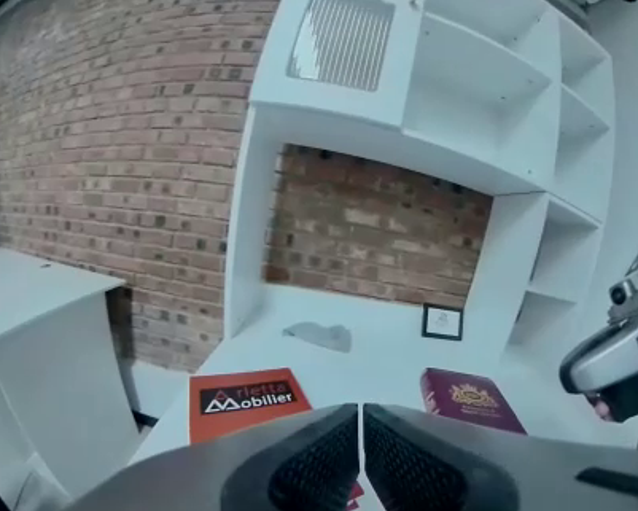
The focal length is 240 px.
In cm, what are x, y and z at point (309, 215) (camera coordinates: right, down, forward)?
(-3.2, -13.0, 79.3)

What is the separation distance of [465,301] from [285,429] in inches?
36.77

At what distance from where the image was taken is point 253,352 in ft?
1.64

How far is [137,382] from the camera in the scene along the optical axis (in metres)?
0.89

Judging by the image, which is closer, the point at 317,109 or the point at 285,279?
the point at 317,109

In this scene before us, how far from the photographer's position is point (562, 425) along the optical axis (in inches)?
11.09

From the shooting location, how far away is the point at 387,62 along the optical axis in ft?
1.37

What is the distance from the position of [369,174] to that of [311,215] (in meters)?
0.23

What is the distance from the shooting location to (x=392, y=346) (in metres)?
0.61

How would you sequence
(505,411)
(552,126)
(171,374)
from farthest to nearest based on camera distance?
(171,374), (552,126), (505,411)

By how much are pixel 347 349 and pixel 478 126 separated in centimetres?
80.3

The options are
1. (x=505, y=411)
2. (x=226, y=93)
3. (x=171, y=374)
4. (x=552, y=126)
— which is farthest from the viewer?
(x=171, y=374)

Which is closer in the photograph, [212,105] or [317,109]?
[317,109]

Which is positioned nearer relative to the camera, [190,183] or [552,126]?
[552,126]

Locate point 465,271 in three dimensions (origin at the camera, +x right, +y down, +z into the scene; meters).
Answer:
(0.539, 0.050, 0.791)

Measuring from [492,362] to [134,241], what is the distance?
127.9cm

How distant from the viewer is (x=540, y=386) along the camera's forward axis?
434 mm

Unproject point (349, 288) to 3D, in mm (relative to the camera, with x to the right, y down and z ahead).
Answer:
(103, 115, 820)

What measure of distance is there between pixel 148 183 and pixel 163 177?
0.215ft

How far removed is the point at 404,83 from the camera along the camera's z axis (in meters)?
0.42

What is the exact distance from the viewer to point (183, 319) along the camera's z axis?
867 millimetres

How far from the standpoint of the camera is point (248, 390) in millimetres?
333

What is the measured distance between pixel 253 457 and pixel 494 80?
914mm
